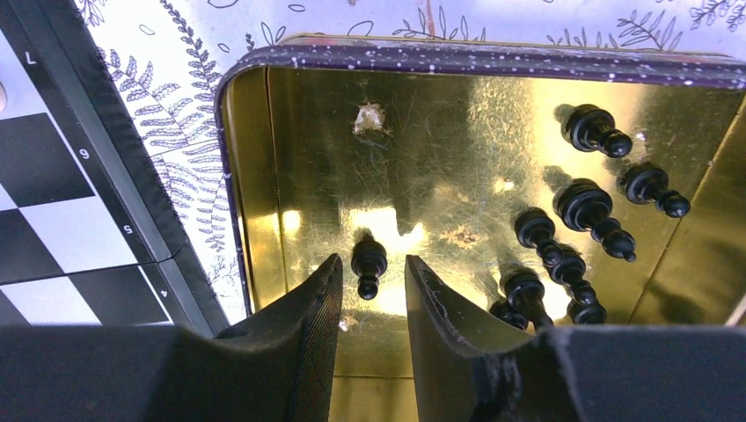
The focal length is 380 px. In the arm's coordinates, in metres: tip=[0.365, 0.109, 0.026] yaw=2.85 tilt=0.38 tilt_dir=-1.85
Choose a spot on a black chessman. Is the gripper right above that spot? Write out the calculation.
Black chessman: pixel (583, 206)
Spot straight below the gripper: (375, 240)
Gap right in the image ≈ 0.080 m
Gap up in the image ≈ 0.021 m
Image right, in the arm's axes = (cos(yaw), sin(yaw)) = (cos(2.85), sin(2.85)) = (-0.958, 0.287)
Image up, in the arm's axes = (-sin(yaw), cos(yaw)) = (-0.287, -0.958)
Move = gap right × image right + gap up × image up = 0.080 × (-0.958, 0.287) + 0.021 × (-0.287, -0.958) = (-0.083, 0.003) m
Target = tip + move = (0.365, 0.109) + (-0.083, 0.003) = (0.282, 0.112) m
Distance to move = √((-0.083)² + 0.003²) = 0.083 m
Lined up (within 0.02 m)? 0.083 ≥ 0.02, so no
